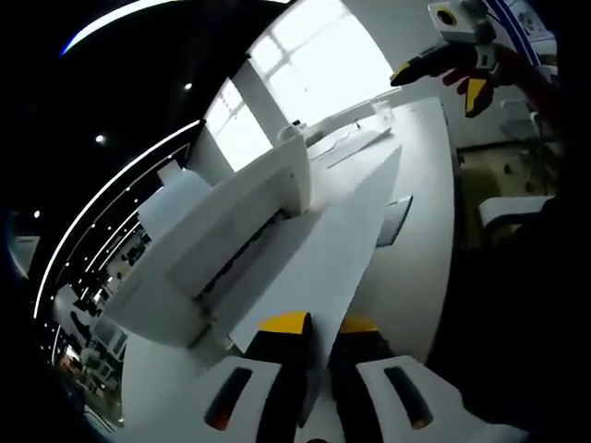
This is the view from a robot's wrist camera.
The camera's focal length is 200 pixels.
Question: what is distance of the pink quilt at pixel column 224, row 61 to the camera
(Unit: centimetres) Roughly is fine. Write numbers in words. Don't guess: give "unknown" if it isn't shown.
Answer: unknown

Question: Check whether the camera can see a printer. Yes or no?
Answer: yes

